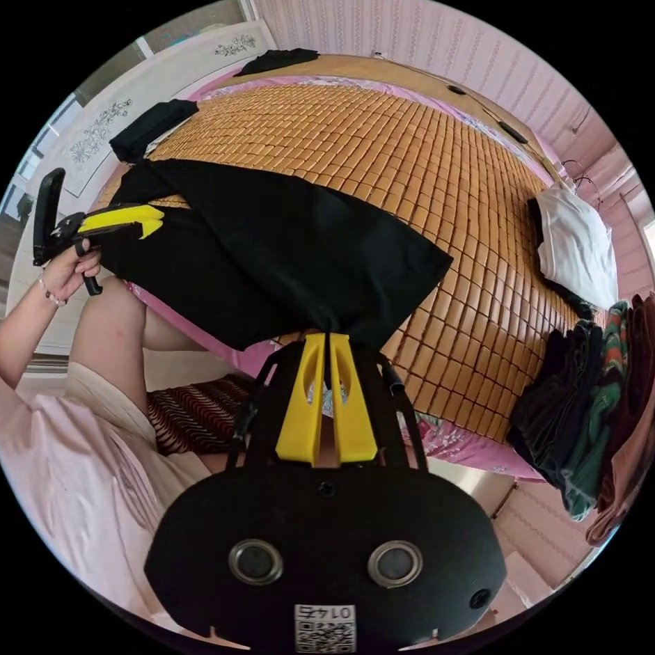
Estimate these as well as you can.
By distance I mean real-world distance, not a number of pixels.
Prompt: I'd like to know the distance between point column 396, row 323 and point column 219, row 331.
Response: ~11.4in

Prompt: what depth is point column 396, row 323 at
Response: ~11.3in

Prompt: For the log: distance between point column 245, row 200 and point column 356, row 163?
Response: ~9.9in

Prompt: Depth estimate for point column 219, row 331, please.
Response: ~12.1in

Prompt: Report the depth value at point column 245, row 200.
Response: ~12.8in

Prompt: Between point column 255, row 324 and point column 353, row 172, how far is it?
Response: ~14.3in

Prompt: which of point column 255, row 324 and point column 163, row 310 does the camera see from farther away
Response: point column 163, row 310

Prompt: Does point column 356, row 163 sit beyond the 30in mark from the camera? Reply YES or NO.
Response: NO

